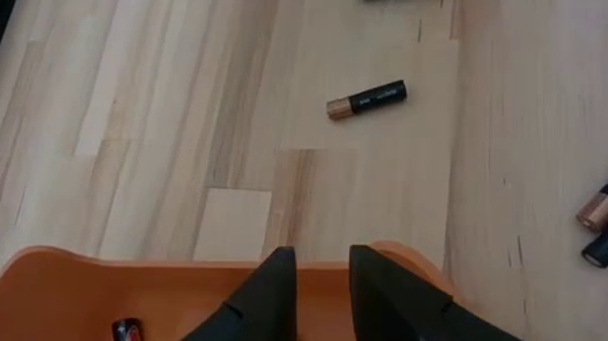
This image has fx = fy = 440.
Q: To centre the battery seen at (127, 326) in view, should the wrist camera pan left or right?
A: Left.
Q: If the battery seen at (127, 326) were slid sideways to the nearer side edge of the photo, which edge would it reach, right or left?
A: Left.
